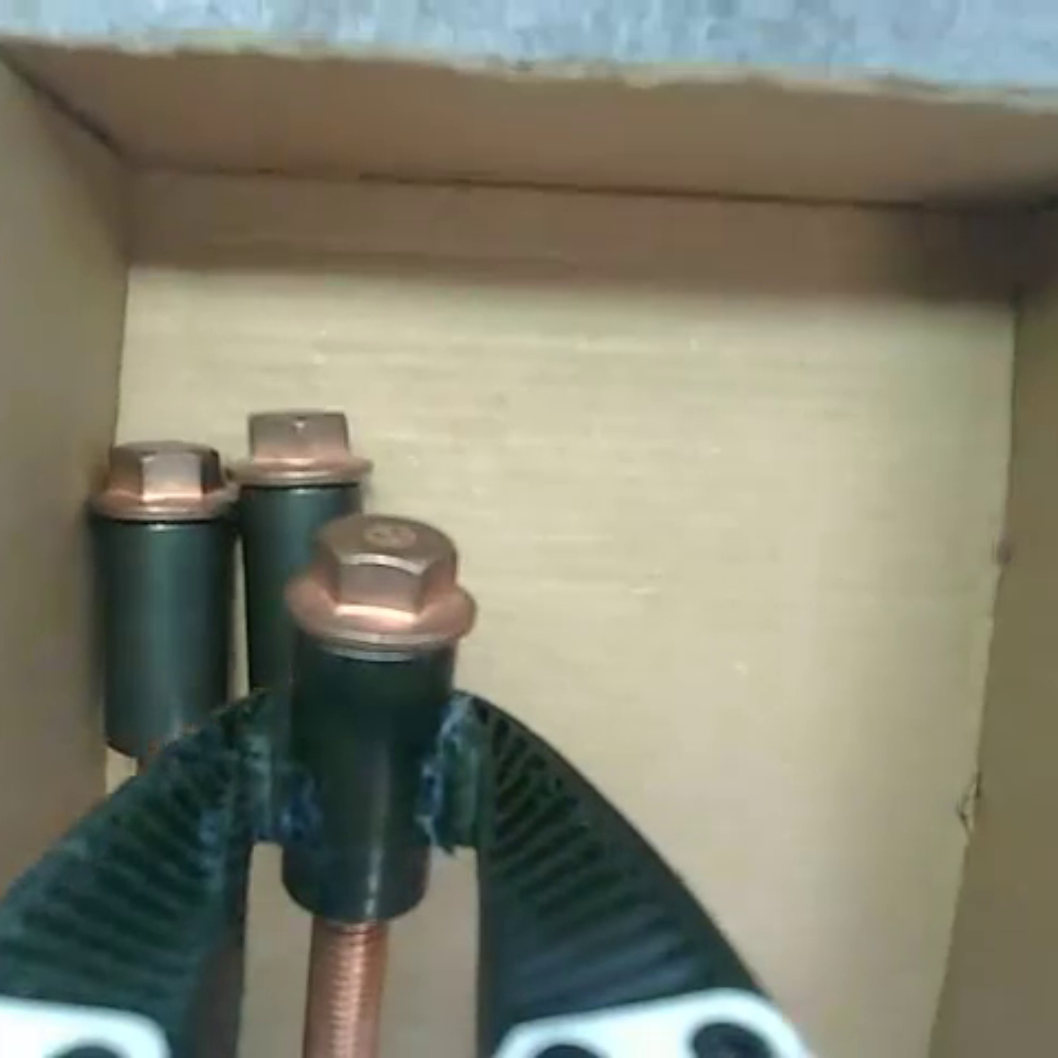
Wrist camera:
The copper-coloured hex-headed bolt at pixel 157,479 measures 0.01 m across.
